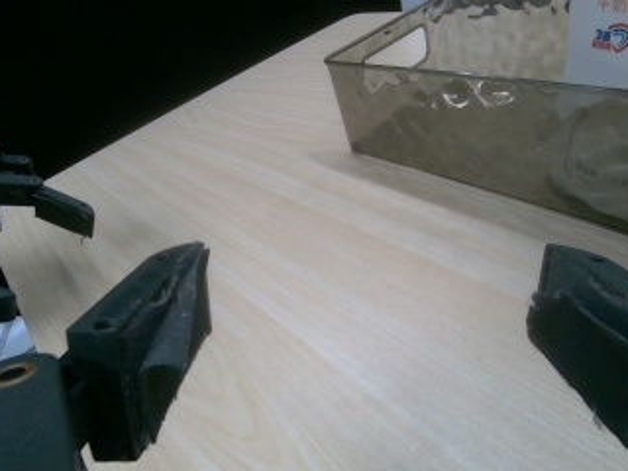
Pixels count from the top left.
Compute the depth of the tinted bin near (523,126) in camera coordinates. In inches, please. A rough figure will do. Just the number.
8

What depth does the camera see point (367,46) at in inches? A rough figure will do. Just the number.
13

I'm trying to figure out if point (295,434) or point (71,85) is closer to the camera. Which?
point (295,434)

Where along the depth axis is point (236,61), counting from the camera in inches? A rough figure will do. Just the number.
55

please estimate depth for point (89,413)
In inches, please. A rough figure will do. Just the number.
3

